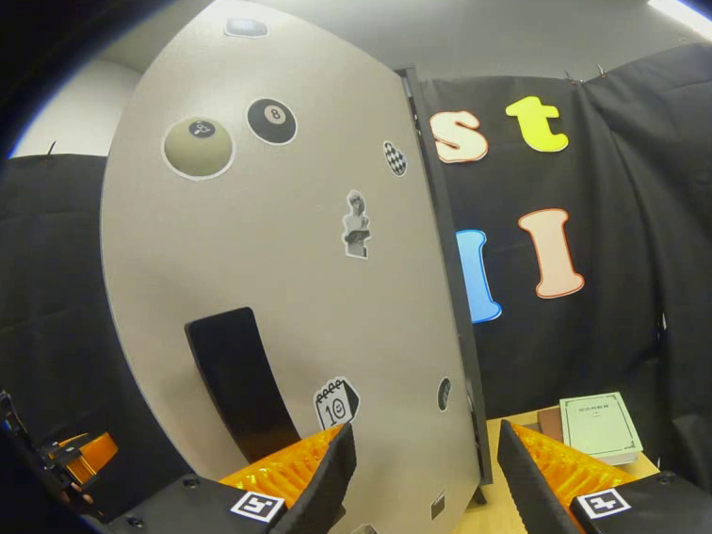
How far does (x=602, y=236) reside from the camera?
741 mm

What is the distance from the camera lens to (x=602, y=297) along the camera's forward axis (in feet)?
2.41

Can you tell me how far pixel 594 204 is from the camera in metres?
0.76

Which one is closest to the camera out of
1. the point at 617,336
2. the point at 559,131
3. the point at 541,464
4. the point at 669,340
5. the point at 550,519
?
the point at 550,519

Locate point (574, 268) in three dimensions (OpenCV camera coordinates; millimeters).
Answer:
(683, -14, 771)

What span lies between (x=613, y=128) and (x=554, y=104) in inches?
9.92

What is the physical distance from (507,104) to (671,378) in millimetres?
1201

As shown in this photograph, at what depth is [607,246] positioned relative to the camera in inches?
28.58

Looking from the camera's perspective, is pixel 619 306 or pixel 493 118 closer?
pixel 619 306

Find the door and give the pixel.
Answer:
(271, 315)

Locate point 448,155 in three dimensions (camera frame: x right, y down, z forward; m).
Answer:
(0.270, -0.406, 0.861)

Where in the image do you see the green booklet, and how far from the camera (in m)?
[599,425], 0.399 m

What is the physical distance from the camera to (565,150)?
797 millimetres

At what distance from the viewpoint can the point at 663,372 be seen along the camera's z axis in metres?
0.50

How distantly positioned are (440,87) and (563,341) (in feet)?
3.65

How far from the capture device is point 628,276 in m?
0.67

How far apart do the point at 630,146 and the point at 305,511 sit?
1.22 metres

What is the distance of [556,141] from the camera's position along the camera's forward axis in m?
0.81

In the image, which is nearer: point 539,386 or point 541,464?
point 541,464

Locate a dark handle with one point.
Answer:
(238, 381)
